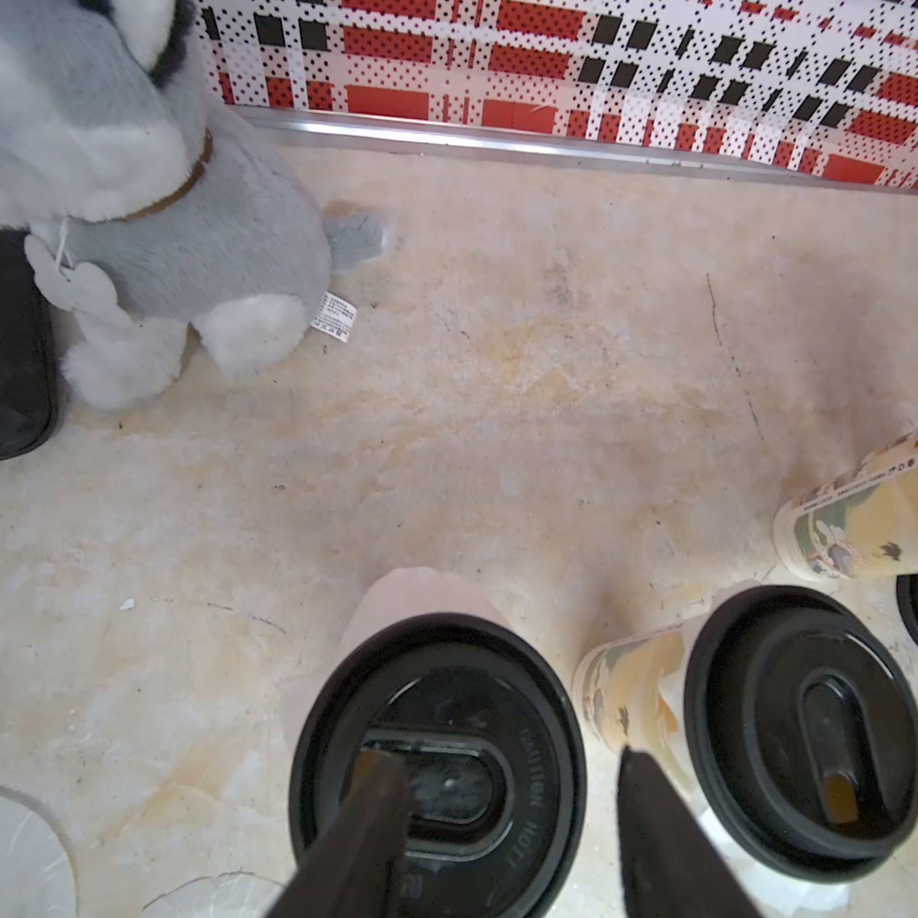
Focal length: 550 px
The straight-line distance between the gripper tips and the lidded cup at (481,668) is 6.6 cm.
